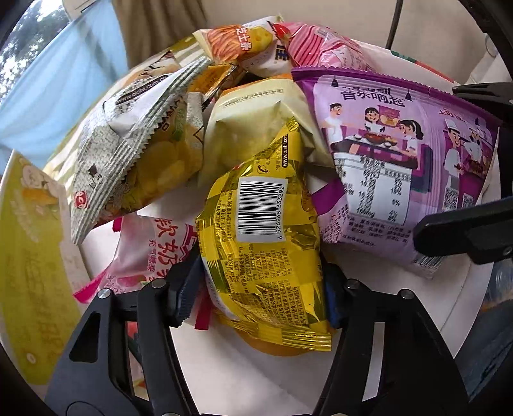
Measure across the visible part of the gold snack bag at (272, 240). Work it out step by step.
Actual span ≈ 5.6 cm
Edges: (200, 253), (319, 233)
Apparent span = sqrt((319 - 200)^2 + (253 - 233)^2) = 121 px
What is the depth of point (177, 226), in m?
0.109
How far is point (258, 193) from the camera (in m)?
0.088
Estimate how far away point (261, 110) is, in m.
0.113
